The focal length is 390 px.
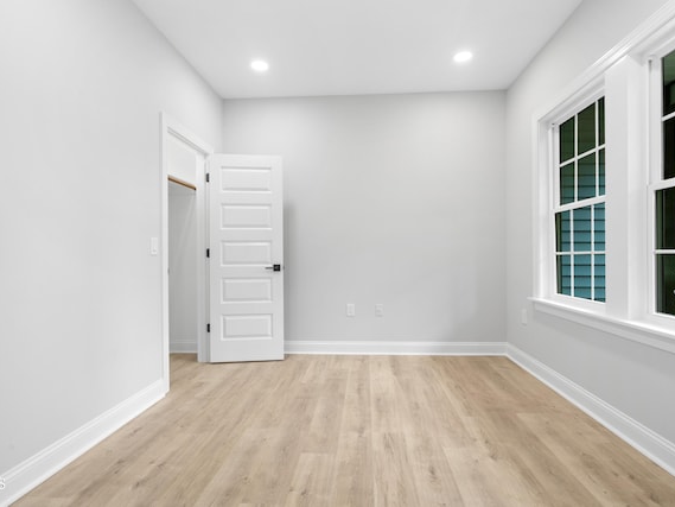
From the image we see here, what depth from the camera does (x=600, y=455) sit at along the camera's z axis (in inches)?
77.8

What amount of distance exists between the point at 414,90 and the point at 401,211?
127 centimetres

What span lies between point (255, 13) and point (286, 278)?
8.02ft

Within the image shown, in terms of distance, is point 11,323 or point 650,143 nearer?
point 11,323

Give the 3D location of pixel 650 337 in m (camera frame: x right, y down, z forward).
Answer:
(1.60, 0.43, 1.95)

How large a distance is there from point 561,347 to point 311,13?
10.0 feet

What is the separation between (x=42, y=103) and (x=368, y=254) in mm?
2950

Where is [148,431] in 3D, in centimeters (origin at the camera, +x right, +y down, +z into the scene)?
(-113, 106, 235)

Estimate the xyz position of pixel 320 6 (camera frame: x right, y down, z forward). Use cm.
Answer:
(-11, -171, 271)

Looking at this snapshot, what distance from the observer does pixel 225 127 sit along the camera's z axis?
428cm

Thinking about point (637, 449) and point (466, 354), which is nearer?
point (637, 449)

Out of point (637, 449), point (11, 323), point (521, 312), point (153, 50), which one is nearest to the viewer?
point (11, 323)

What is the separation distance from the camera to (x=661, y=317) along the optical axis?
2042mm

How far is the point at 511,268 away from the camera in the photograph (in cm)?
389

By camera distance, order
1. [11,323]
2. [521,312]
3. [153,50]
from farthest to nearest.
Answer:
[521,312] > [153,50] > [11,323]

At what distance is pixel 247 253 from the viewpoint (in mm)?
3871

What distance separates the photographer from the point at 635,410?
2.09m

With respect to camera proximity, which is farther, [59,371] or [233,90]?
[233,90]

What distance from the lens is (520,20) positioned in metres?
2.87

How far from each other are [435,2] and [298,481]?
119 inches

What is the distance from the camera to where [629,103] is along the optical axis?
219 centimetres

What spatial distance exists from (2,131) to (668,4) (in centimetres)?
309

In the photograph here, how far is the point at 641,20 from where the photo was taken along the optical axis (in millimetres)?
2051
